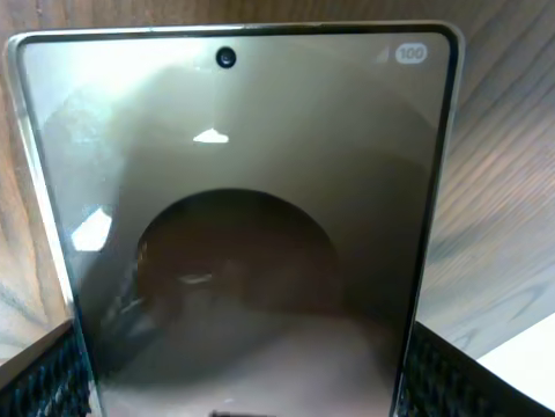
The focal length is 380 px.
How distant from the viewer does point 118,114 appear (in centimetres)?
7.2

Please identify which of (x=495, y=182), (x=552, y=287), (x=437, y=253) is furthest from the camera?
(x=552, y=287)

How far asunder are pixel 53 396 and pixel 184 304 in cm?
3.2

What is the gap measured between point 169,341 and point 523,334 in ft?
1.887

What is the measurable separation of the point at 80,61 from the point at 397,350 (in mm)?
93

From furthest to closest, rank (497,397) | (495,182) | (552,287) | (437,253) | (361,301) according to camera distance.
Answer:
(552,287), (437,253), (495,182), (361,301), (497,397)

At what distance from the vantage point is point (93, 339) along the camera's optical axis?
88mm

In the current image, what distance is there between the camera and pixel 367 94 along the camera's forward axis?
0.073 meters

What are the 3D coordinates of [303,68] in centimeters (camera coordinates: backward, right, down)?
(-7.0, 0.5, -2.6)

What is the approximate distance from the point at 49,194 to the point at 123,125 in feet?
0.076

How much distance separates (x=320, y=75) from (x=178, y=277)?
0.053 meters

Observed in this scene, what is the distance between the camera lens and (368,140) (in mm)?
76

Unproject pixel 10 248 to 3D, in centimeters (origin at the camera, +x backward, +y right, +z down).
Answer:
(-16.8, -12.7, 1.9)

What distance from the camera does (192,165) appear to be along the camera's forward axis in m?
0.077

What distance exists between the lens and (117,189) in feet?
0.254

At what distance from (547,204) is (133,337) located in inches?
10.68

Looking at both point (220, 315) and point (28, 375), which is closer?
point (28, 375)

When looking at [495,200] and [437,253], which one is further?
[437,253]

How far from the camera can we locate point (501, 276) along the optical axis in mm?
336

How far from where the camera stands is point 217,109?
0.073 metres

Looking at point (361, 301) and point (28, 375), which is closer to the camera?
point (28, 375)

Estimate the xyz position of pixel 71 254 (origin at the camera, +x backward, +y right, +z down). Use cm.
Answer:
(-8.2, -4.7, 1.0)

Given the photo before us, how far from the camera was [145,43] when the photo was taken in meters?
0.067
